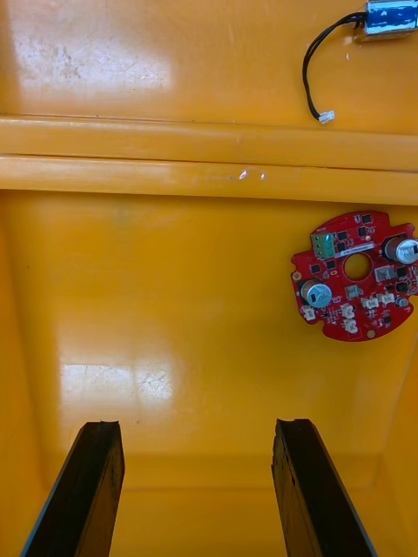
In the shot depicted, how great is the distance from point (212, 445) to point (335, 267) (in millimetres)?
182

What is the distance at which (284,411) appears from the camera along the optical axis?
0.921 ft

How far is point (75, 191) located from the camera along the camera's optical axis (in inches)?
6.19

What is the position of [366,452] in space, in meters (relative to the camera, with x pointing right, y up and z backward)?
(0.147, -0.162, -0.300)

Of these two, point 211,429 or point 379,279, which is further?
point 211,429

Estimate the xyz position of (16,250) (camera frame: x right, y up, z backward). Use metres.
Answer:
(-0.125, 0.013, -0.230)

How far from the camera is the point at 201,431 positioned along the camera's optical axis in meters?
0.286

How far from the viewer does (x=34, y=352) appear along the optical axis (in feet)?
0.844

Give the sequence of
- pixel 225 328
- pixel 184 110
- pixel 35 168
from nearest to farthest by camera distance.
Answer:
pixel 35 168
pixel 184 110
pixel 225 328

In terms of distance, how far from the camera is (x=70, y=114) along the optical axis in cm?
20.3

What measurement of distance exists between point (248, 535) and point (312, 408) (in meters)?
0.118

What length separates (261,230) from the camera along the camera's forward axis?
0.230 m

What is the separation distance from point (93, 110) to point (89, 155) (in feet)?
0.226

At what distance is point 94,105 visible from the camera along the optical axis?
202 mm

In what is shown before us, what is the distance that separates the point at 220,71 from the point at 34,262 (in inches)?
6.74

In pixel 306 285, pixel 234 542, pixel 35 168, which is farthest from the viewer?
pixel 234 542

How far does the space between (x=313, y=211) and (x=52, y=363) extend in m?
0.221

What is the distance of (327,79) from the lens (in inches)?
7.93

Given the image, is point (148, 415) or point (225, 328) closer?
point (225, 328)

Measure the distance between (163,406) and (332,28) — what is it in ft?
0.914

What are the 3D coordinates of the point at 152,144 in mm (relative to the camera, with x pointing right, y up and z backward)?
(-21, 56, -151)

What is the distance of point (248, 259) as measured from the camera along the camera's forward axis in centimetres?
23.6

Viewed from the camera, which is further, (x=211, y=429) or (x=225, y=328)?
(x=211, y=429)
